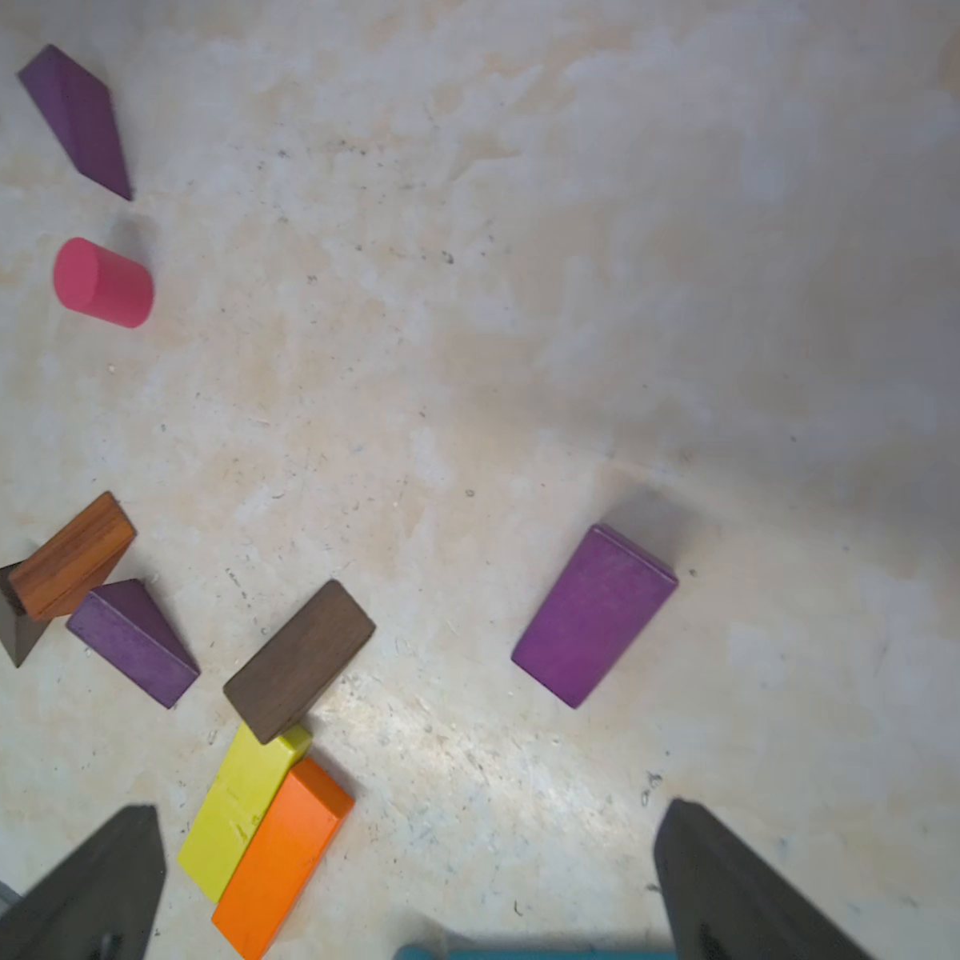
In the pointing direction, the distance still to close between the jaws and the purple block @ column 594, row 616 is eight centimetres.
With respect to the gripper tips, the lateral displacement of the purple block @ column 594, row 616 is six centimetres to the right.
